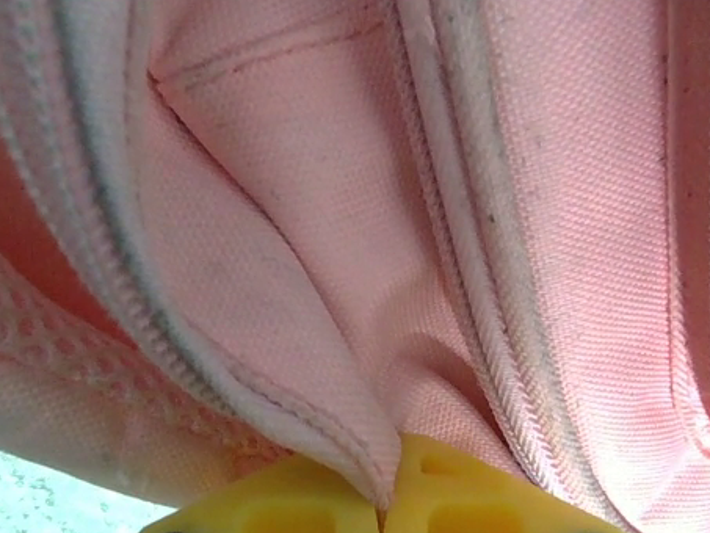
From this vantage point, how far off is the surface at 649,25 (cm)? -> About 6.8 cm from the camera.
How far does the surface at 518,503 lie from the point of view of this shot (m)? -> It's about 0.071 m away.
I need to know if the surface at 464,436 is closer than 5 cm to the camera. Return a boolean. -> false
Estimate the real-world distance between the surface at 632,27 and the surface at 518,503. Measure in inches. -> I'd say 2.2 in.
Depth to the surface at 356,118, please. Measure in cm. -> Roughly 7.4 cm.
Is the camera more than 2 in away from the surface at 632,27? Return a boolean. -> true
